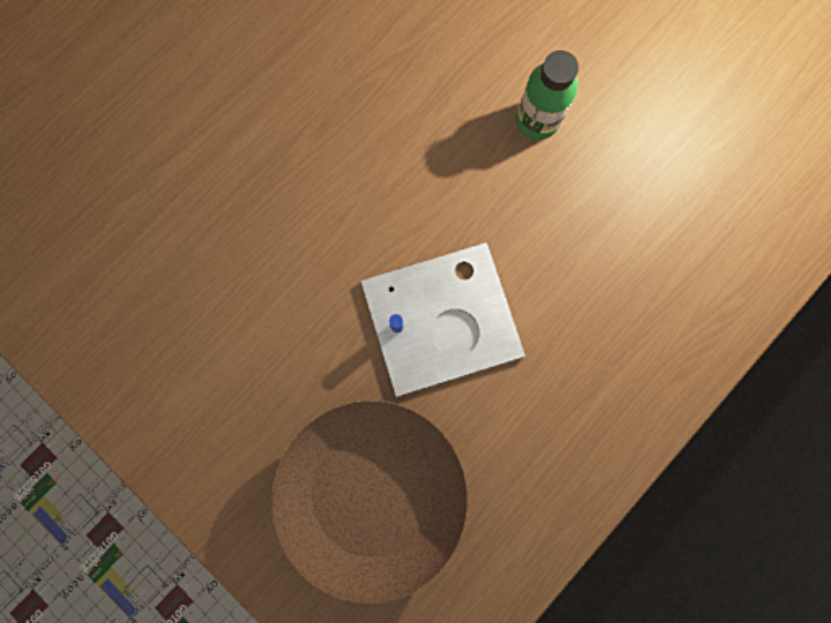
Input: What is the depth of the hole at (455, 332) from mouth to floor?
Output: 0.6 cm
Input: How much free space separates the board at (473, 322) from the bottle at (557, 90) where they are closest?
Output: 11.8 cm
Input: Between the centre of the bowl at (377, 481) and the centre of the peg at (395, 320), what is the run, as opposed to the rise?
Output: 15.1 cm
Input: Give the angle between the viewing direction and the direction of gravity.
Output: 9 deg
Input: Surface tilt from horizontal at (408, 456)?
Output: 1 deg
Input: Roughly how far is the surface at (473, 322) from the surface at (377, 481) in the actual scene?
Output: 17.0 cm
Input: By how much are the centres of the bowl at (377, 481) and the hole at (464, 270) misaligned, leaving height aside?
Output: 22.0 cm
